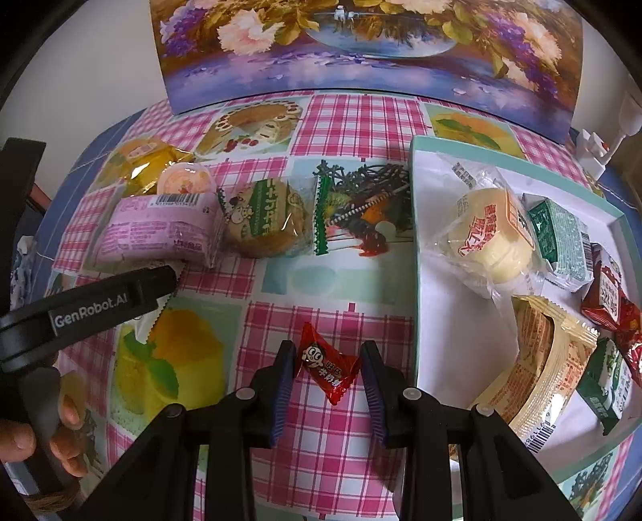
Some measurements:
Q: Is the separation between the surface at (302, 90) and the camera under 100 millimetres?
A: no
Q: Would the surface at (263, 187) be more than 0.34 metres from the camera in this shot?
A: no
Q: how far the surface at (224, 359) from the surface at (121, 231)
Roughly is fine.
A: about 11 centimetres
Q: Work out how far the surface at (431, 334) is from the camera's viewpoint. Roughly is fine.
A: about 13 centimetres
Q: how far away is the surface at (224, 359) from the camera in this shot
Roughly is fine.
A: about 13 centimetres
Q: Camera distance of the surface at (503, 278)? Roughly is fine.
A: about 10 centimetres
